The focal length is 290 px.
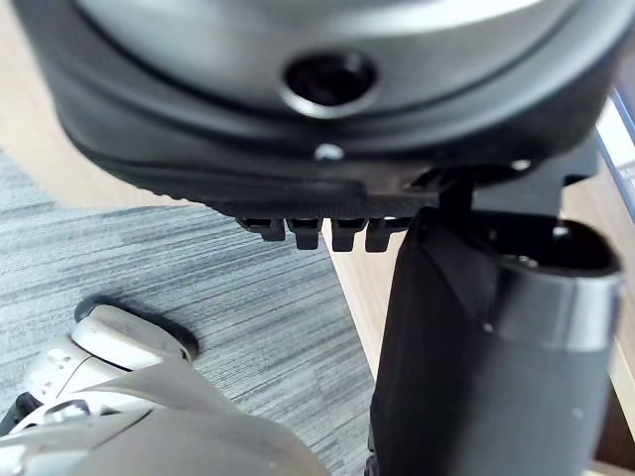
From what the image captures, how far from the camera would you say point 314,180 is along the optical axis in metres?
0.061

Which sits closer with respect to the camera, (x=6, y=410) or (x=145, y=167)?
(x=145, y=167)

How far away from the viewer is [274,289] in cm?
62.4

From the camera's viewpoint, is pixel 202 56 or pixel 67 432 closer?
pixel 202 56

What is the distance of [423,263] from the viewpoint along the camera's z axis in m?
0.057

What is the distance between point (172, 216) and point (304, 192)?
59.0 cm

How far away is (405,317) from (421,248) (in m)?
0.015

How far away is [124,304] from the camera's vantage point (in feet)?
1.713

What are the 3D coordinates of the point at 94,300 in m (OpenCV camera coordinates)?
(-0.404, 0.075, 0.509)

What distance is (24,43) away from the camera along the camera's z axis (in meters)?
0.188

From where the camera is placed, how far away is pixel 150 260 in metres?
0.549

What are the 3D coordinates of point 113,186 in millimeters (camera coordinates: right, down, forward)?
(-325, -105, 444)

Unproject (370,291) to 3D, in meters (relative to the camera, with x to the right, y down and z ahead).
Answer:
(0.083, 0.073, 0.626)

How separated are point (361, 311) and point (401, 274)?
61.7 cm

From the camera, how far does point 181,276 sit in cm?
56.4

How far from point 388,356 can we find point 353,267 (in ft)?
1.914

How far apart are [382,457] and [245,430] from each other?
9.5cm

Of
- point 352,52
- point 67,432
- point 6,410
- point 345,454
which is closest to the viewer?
point 352,52

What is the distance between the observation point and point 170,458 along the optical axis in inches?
4.49

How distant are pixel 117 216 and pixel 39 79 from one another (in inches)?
14.30

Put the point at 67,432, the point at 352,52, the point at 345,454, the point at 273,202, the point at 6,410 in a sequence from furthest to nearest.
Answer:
the point at 345,454 → the point at 6,410 → the point at 67,432 → the point at 273,202 → the point at 352,52

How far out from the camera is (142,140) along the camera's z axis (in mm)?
52
